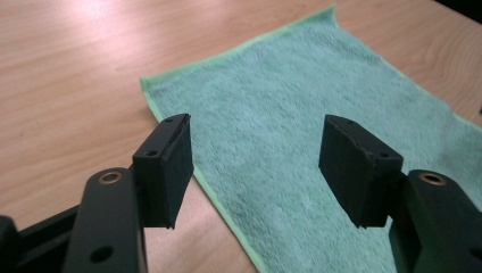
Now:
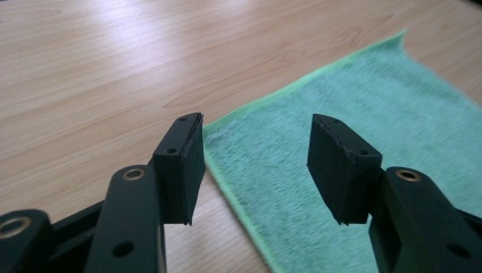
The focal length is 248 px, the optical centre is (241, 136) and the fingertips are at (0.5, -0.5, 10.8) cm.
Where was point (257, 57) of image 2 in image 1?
[206, 28]
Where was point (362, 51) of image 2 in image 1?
[298, 22]
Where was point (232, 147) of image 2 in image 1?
[175, 97]
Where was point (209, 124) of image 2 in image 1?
[152, 76]
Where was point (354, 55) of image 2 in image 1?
[291, 25]
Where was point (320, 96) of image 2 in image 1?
[258, 58]
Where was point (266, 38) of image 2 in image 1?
[216, 12]
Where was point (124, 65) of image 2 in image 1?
[79, 35]
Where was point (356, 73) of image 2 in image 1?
[293, 40]
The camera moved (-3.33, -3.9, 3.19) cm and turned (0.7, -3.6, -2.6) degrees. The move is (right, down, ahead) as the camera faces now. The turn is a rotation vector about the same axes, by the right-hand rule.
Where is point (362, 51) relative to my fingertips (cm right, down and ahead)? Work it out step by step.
Match in image 1: (298, 22)
Lens distortion: small
Corrected for the turn = (298, 22) rotated by (-0.7, 3.6, 2.6) degrees = (319, 27)
Disparity in x = 319 - 362 = -43 px
Pixels from centre = 319 - 241 = 78 px
Depth = (focal length * move right - pixels from centre * move ahead) / disparity = (248 * (-3.33) - 78 * 3.19) / (-43) = (-825.84 - 248.82) / (-43) = -1074.66 / (-43) = 25.0 cm
Right of the camera ~ 12.4 cm
Down from the camera ~ -8.7 cm
From the fingertips = (right, down, depth) - fingertips = (12.4, -8.7, 25.0) - (0.5, -0.5, 10.8) = (11.9, -8.2, 14.2) cm
Is that point where the fingertips would close? no
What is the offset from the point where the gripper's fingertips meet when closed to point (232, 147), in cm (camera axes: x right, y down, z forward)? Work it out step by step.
Match in image 1: (175, 97)
Lens distortion: small
Corrected for the turn = (175, 97) rotated by (-0.7, 3.6, 2.6) degrees = (193, 98)
Disparity in y = 98 - 147 = -49 px
Pixels from centre = 98 - 136 = -38 px
Depth = (focal length * move down - pixels from centre * move ahead) / disparity = (248 * (-3.9) - (-38) * 3.19) / (-49) = (-967.2 - (-121.22)) / (-49) = -845.98 / (-49) = 17.3 cm
Right of the camera = (x - centre x) * depth / focal length = (232 - 241) * 17.3 / 248 = -0.6 cm
Down from the camera = (y - centre y) * depth / focal length = (147 - 136) * 17.3 / 248 = 0.8 cm
From the fingertips = (right, down, depth) - fingertips = (-0.6, 0.8, 17.3) - (0.5, -0.5, 10.8) = (-1.1, 1.3, 6.5) cm
Is that point where the fingertips would close? no
